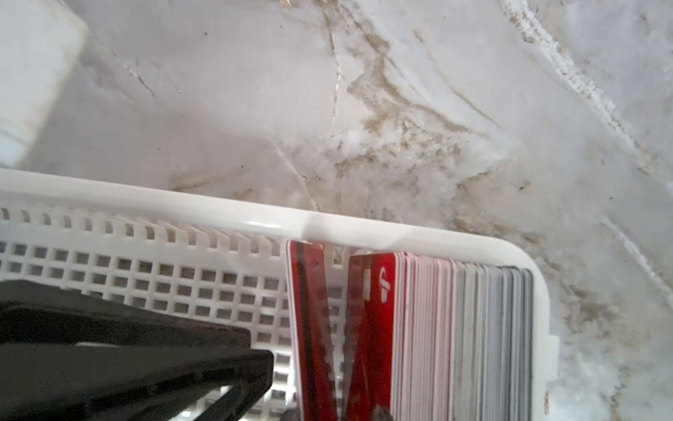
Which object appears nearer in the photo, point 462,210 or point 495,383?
point 495,383

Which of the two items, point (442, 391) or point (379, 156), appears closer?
point (442, 391)

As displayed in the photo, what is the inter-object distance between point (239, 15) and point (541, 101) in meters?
0.15

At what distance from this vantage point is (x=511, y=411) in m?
0.09

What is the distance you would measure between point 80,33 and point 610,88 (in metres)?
0.21

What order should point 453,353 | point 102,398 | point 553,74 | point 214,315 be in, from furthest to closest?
point 553,74, point 214,315, point 453,353, point 102,398

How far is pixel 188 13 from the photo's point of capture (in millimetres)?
171

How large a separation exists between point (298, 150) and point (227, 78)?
4.7cm

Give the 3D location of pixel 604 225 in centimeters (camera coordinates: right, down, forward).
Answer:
(12.7, 0.7, 15.7)

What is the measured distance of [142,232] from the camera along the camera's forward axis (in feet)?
0.50

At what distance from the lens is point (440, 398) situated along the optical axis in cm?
9.1

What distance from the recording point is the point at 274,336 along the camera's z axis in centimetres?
14.4

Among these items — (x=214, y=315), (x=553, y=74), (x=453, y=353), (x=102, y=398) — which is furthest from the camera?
(x=553, y=74)

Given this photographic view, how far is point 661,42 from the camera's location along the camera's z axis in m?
0.17

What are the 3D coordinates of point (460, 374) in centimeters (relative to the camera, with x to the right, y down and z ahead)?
(3.6, 4.4, 9.2)

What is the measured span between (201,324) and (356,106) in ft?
0.37

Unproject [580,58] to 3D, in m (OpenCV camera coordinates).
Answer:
(0.120, -0.069, 0.169)

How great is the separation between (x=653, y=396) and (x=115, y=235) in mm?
255

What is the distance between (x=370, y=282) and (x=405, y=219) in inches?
2.11

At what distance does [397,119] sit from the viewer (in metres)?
0.16

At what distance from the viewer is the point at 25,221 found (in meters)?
0.15

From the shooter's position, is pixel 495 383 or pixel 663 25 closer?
pixel 495 383

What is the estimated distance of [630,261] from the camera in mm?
154
